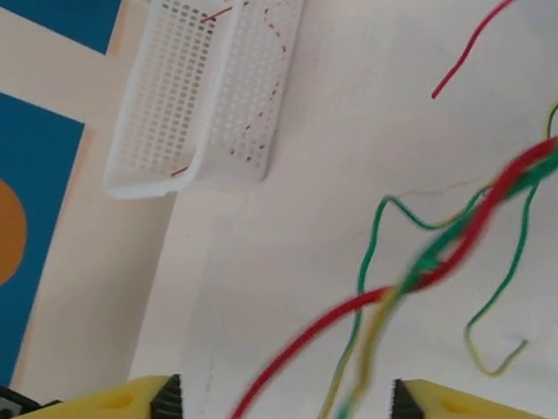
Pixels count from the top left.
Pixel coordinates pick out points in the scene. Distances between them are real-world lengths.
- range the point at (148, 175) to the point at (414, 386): 63 centimeters
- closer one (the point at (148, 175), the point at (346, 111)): The point at (346, 111)
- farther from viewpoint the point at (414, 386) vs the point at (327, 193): The point at (327, 193)
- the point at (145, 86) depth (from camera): 69 centimeters
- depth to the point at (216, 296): 57 centimeters
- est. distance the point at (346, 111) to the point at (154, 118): 32 centimeters
